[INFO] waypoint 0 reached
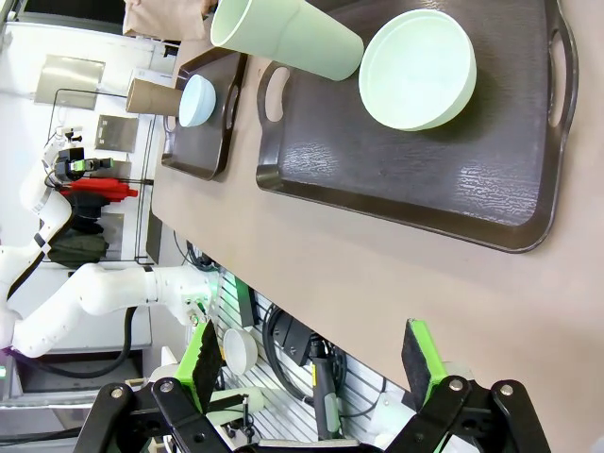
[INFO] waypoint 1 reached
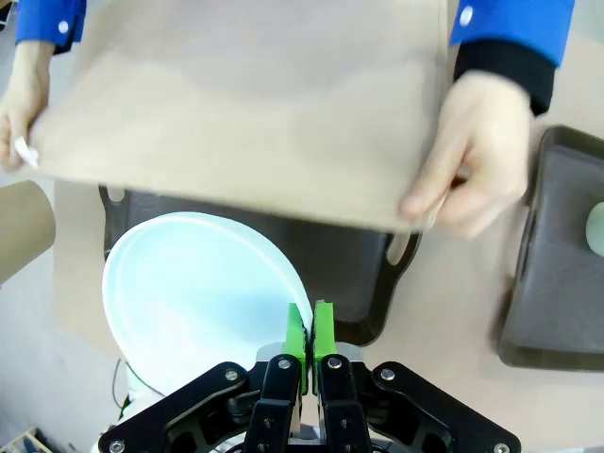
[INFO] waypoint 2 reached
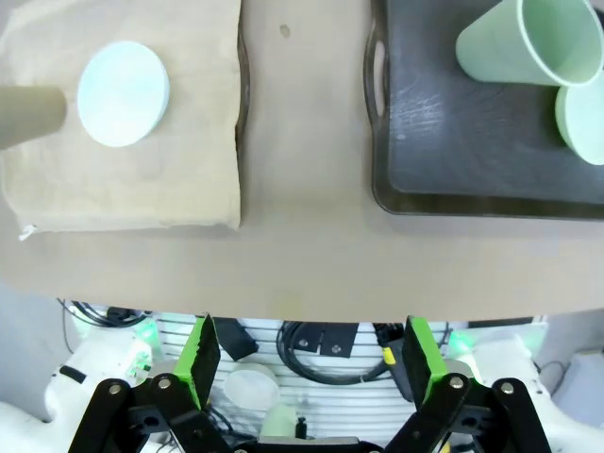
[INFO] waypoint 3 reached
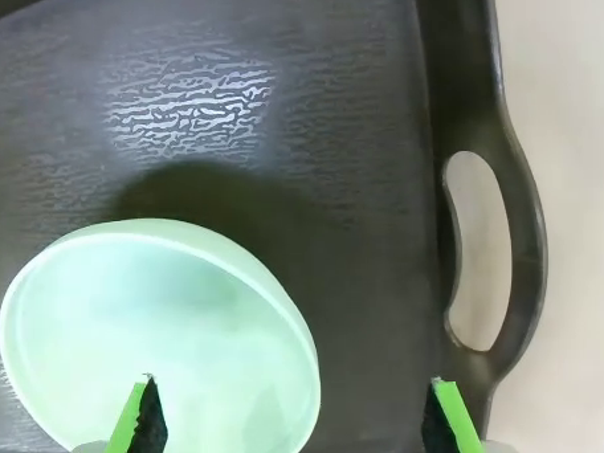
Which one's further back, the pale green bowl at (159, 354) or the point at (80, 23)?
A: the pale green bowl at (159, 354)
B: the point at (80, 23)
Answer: A: the pale green bowl at (159, 354)
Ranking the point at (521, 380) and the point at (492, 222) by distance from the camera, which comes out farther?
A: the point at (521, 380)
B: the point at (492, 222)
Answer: A: the point at (521, 380)
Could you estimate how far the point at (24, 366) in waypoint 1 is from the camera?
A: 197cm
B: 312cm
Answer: A: 197cm
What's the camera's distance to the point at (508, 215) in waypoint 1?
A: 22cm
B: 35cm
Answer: B: 35cm
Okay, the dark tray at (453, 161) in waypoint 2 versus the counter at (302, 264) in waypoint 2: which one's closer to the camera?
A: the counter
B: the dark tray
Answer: B: the dark tray
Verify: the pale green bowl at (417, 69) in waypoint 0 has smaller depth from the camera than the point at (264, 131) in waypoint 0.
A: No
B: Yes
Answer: B: Yes
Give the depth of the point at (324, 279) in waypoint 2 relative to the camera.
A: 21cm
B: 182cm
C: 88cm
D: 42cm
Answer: D: 42cm
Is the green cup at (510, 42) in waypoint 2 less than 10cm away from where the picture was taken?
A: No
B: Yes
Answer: A: No
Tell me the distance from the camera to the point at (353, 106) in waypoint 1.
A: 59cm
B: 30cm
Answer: B: 30cm
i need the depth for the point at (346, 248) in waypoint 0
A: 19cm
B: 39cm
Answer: B: 39cm
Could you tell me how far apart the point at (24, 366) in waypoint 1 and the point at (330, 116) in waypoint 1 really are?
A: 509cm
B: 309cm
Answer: B: 309cm
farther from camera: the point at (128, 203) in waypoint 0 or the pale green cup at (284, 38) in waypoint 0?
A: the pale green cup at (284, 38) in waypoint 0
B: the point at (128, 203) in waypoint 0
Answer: B: the point at (128, 203) in waypoint 0
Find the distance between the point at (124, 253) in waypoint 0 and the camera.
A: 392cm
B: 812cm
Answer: A: 392cm
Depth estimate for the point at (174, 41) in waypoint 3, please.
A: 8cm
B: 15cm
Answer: B: 15cm
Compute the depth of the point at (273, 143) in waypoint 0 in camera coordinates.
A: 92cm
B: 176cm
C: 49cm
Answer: C: 49cm
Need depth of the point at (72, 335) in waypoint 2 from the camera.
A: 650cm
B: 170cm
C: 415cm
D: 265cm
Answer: B: 170cm
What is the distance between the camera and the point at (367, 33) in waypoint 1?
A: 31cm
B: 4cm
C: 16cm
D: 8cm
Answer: A: 31cm
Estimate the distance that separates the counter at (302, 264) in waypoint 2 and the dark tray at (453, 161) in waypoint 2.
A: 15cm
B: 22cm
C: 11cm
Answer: B: 22cm
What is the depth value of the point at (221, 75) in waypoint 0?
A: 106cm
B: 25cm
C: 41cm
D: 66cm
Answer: D: 66cm
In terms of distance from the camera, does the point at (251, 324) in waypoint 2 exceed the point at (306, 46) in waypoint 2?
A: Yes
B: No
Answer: A: Yes
